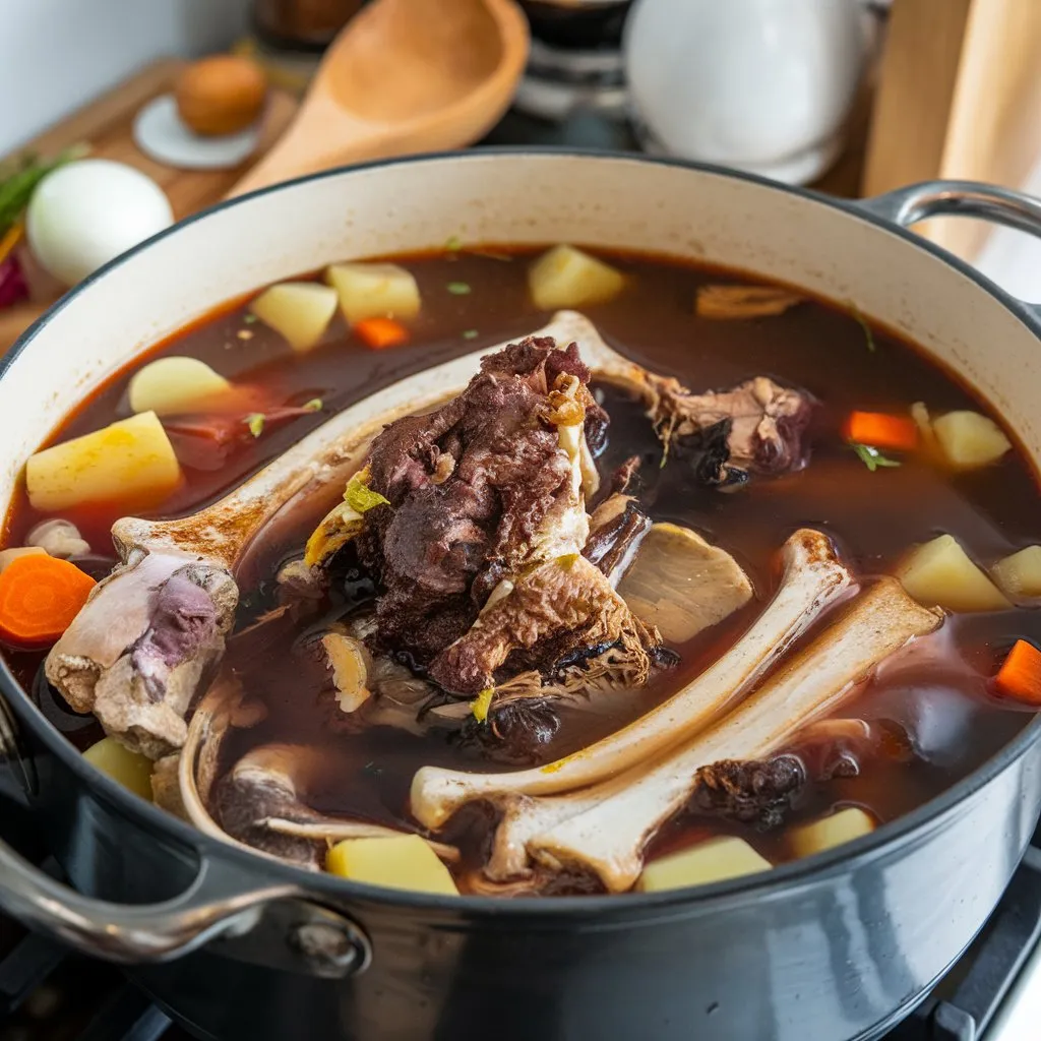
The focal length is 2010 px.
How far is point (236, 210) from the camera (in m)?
0.700
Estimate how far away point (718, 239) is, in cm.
72.9
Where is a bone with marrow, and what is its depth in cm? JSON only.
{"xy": [738, 735], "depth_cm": 56.2}
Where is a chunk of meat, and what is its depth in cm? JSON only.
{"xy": [477, 493], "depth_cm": 56.4}
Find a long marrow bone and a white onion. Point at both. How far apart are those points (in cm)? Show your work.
Long marrow bone: pixel (221, 553), depth ≈ 61.0 cm
White onion: pixel (93, 216), depth ≈ 77.9 cm
Difference in the image plane ≈ 14.8 cm
Depth difference = 77.9 - 61.0 = 16.9 cm
Distance = sqrt(difference in the image plane^2 + depth difference^2) = sqrt(14.8^2 + 16.9^2) = 22.5 cm
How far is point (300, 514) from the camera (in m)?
0.629
